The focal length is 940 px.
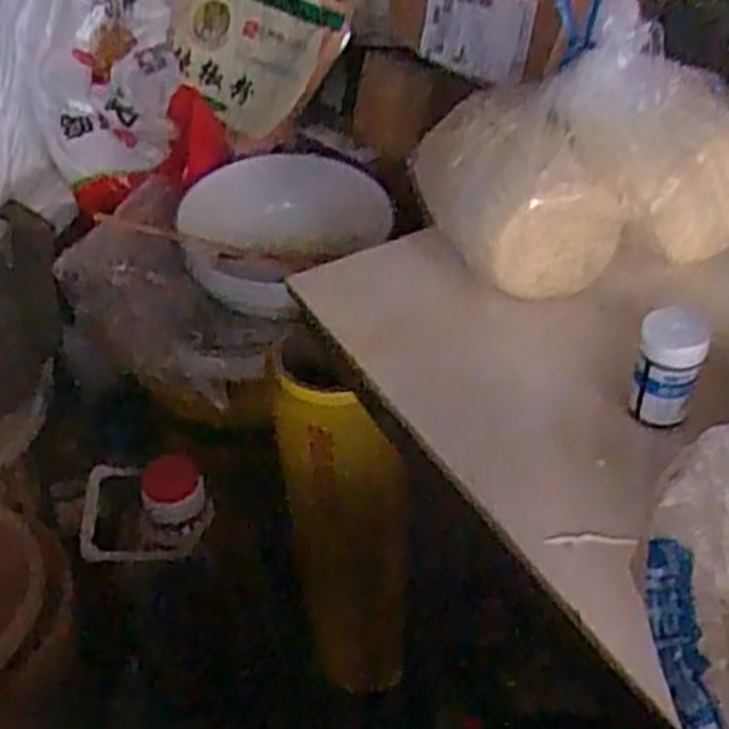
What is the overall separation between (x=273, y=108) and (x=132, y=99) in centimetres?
15.9

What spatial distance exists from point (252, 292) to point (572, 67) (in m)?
0.32

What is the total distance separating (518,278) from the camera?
53.6 cm

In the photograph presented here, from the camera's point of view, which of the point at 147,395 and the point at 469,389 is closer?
the point at 469,389

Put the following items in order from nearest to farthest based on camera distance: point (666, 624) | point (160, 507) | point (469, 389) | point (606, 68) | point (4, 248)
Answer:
point (666, 624) → point (606, 68) → point (469, 389) → point (160, 507) → point (4, 248)

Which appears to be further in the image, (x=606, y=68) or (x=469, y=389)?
(x=469, y=389)

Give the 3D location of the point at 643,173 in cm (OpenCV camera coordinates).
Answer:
(15.1, -10.3, 51.3)

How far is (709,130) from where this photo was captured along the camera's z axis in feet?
1.65

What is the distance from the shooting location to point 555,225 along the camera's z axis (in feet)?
1.68

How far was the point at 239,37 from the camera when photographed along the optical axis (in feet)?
2.91

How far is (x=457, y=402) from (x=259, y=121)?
452 mm

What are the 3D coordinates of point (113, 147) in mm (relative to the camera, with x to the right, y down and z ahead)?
(-235, -203, 882)

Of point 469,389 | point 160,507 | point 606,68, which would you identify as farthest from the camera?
point 160,507

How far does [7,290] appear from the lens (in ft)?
2.65

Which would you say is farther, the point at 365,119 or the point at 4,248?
the point at 365,119

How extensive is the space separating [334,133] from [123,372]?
1.020 ft

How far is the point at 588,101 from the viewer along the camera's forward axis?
51.2cm

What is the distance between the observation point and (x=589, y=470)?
61.7 centimetres

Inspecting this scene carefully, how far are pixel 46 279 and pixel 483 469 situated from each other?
423 millimetres

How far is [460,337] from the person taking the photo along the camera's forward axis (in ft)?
1.84

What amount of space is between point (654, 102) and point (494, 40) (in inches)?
14.42

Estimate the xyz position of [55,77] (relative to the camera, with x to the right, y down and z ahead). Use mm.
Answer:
(-281, -261, 857)

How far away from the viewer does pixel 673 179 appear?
51.2 cm
